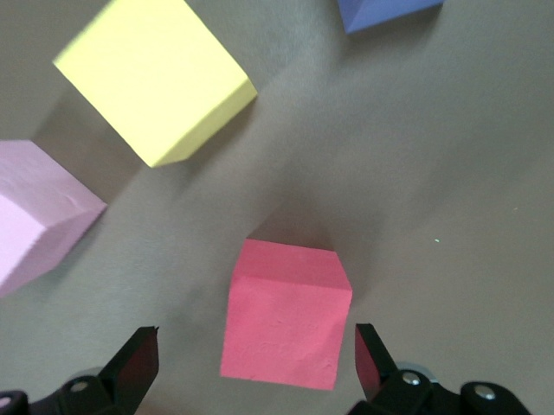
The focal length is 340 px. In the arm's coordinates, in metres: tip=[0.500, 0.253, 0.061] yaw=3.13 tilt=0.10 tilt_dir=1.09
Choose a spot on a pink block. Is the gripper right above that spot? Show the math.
Pink block: at (48, 209)
Going straight down, the gripper lands at: (257, 330)
Gap right in the image ≈ -0.112 m
Gap up in the image ≈ 0.057 m
Image right, in the arm's axes = (cos(yaw), sin(yaw)) = (cos(3.13), sin(3.13)) = (-1.000, 0.012)
Image up, in the arm's axes = (-sin(yaw), cos(yaw)) = (-0.012, -1.000)
Move = gap right * image right + gap up * image up = -0.112 * (-1.000, 0.012) + 0.057 * (-0.012, -1.000) = (0.111, -0.058) m
New position = tip + move = (0.500, 0.253) + (0.111, -0.058) = (0.611, 0.195) m
Distance to move = sqrt(0.111^2 + (-0.058)^2) = 0.125 m
Lined up (within 0.02 m)? 0.125 >= 0.02, so no
